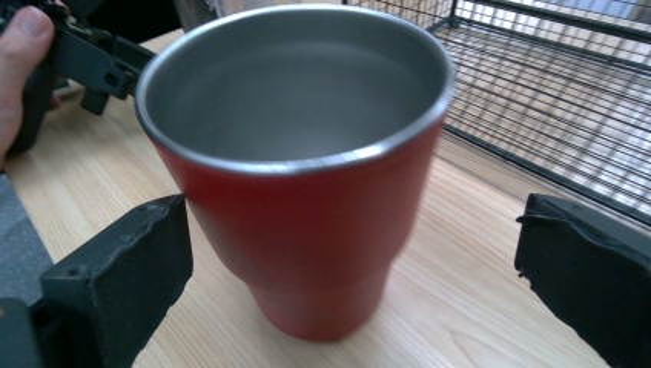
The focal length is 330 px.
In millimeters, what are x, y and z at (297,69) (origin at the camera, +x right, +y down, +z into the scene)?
(-12, -51, 148)

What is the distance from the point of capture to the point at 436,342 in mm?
183

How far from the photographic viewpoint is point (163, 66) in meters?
0.112

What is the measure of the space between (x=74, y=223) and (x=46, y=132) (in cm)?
12.9

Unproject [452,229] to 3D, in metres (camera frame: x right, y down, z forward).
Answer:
(0.089, 0.031, 0.232)

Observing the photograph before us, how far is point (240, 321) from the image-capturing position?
0.195 meters

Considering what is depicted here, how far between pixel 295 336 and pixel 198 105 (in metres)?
0.132

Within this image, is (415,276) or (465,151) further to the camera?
(465,151)

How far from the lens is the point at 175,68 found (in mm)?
118

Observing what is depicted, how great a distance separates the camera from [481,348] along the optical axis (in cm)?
18.0

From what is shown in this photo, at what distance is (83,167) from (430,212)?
27.5 cm

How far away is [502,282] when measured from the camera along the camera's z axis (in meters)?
0.204

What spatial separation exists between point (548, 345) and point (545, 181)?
0.127 meters

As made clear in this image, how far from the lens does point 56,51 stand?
0.747ft

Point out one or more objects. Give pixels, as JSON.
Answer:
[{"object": "red tumbler", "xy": [307, 190]}, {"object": "basket", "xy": [553, 98]}]

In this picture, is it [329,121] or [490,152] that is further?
[490,152]

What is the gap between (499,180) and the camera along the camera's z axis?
25.9 centimetres

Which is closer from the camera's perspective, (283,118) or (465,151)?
(283,118)
